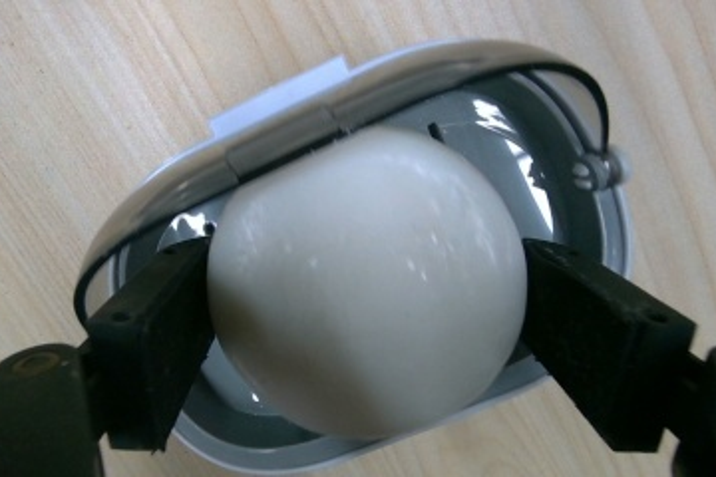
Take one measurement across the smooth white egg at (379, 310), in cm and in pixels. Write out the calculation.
Physical size ≈ 5.0 cm
Opposite edges: (310, 155), (429, 422)
Apparent size = √((429 - 310)² + (422 - 155)²) = 292 px
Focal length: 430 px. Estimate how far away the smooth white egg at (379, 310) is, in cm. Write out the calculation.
Depth = focal length × physical size / apparent size = 430 × 5.0 / 292 = 7.4 cm
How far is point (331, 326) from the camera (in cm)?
7.0
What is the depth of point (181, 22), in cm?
13.5
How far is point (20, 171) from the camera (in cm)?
14.6
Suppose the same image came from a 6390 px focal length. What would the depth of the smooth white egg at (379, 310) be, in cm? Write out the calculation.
Depth = focal length × physical size / apparent size = 6390 × 5.0 / 292 = 109.4 cm
